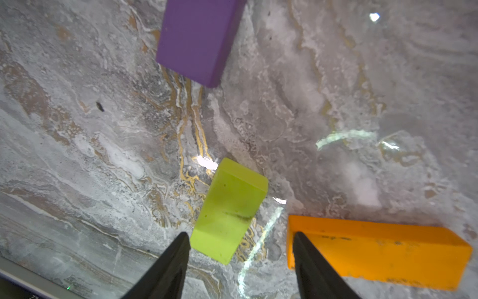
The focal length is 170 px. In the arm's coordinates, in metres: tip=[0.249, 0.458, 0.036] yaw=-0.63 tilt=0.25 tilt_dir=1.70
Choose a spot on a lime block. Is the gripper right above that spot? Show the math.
Lime block: at (230, 210)
Where the gripper would land: (242, 233)
Gap right in the image ≈ -0.007 m
Gap up in the image ≈ 0.015 m
Image right, in the arm's axes = (cos(yaw), sin(yaw)) = (cos(-0.63), sin(-0.63)) = (0.808, -0.589)
Image up, in the arm's axes = (-sin(yaw), cos(yaw)) = (0.589, 0.808)
Move = gap right × image right + gap up × image up = -0.007 × (0.808, -0.589) + 0.015 × (0.589, 0.808) = (0.003, 0.016) m
Goal = tip + move = (0.249, 0.458) + (0.003, 0.016) = (0.252, 0.474) m
Distance to move = √(0.003² + 0.016²) = 0.016 m
Lined up (within 0.02 m)? 0.016 < 0.02, so yes
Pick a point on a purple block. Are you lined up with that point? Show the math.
Purple block: at (196, 38)
Where the gripper would land: (242, 233)
Gap right in the image ≈ -0.020 m
Gap up in the image ≈ 0.097 m
Image right, in the arm's axes = (cos(yaw), sin(yaw)) = (cos(-0.63), sin(-0.63)) = (0.808, -0.589)
Image up, in the arm's axes = (-sin(yaw), cos(yaw)) = (0.589, 0.808)
Move = gap right × image right + gap up × image up = -0.020 × (0.808, -0.589) + 0.097 × (0.589, 0.808) = (0.041, 0.090) m
Goal = tip + move = (0.249, 0.458) + (0.041, 0.090) = (0.290, 0.548) m
Distance to move = √(0.041² + 0.090²) = 0.099 m
Lined up (within 0.02 m)? 0.099 ≥ 0.02, so no
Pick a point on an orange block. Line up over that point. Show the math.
Orange block: at (374, 254)
Where the gripper would land: (242, 233)
Gap right in the image ≈ 0.073 m
Gap up in the image ≈ -0.004 m
Image right, in the arm's axes = (cos(yaw), sin(yaw)) = (cos(-0.63), sin(-0.63)) = (0.808, -0.589)
Image up, in the arm's axes = (-sin(yaw), cos(yaw)) = (0.589, 0.808)
Move = gap right × image right + gap up × image up = 0.073 × (0.808, -0.589) + (-0.004) × (0.589, 0.808) = (0.057, -0.046) m
Goal = tip + move = (0.249, 0.458) + (0.057, -0.046) = (0.306, 0.412) m
Distance to move = √(0.057² + (-0.046)²) = 0.073 m
Lined up before moving (within 0.02 m)? 0.073 ≥ 0.02, so no
